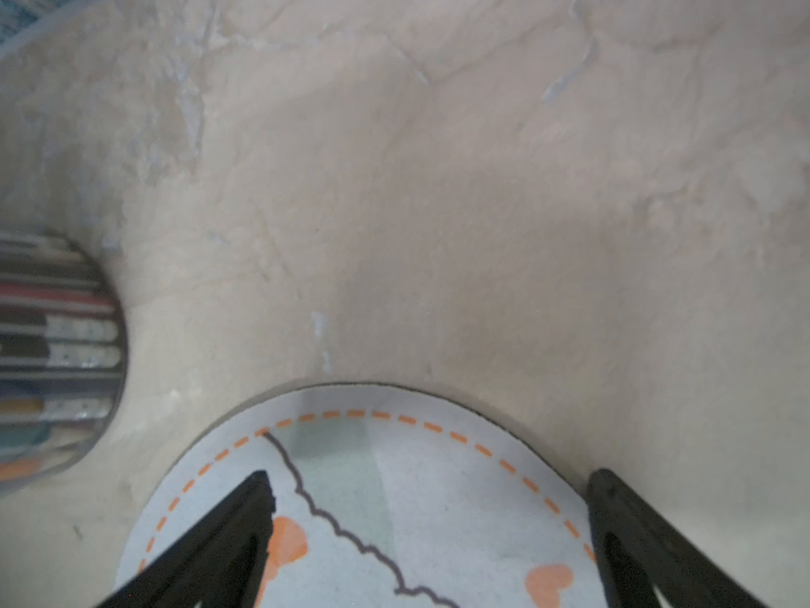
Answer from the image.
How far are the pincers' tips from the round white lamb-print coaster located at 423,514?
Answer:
0.8 centimetres
